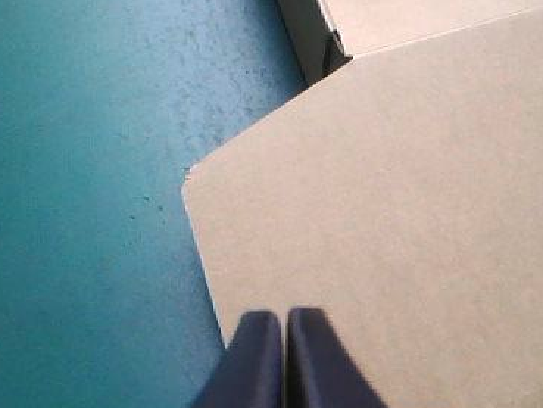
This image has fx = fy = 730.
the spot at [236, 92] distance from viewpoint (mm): 450
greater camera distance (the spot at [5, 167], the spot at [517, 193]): spot at [5, 167]
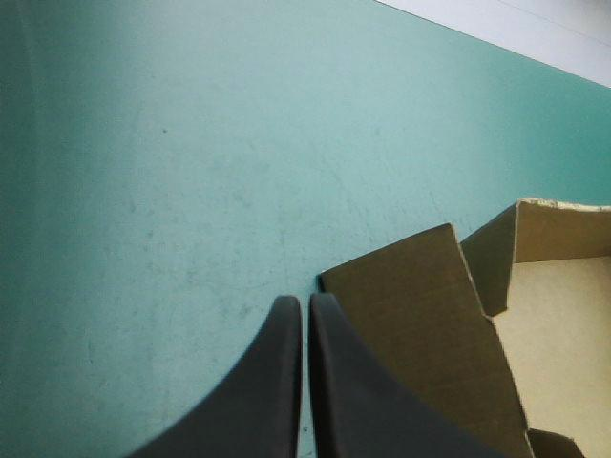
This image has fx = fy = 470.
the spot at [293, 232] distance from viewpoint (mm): 365
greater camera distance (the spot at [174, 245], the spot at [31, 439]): spot at [174, 245]
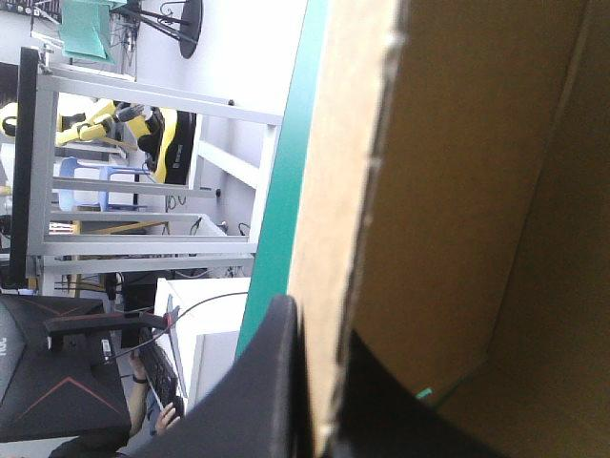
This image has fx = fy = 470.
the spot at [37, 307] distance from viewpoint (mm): 1613
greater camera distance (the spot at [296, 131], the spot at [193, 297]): spot at [193, 297]
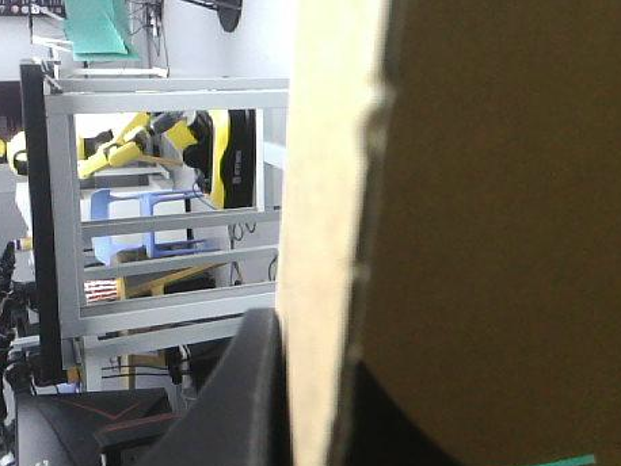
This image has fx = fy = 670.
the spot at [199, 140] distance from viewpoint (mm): 3536
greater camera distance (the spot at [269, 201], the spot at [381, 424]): spot at [269, 201]
